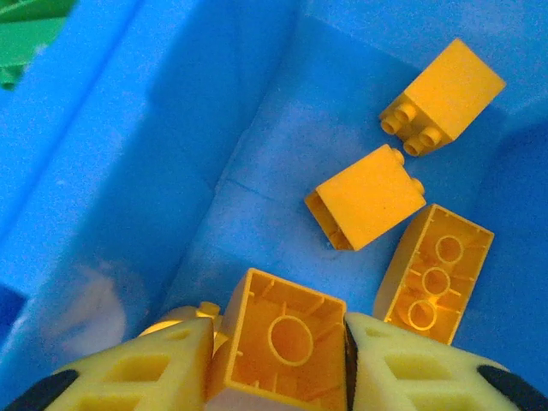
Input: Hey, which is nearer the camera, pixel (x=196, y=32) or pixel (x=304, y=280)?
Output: pixel (x=196, y=32)
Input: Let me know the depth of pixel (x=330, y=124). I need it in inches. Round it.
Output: 7 inches
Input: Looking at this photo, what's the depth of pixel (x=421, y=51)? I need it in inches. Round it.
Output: 7 inches
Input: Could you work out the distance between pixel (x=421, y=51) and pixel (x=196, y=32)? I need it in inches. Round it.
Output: 6 inches
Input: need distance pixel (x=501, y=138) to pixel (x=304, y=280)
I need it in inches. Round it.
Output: 5 inches
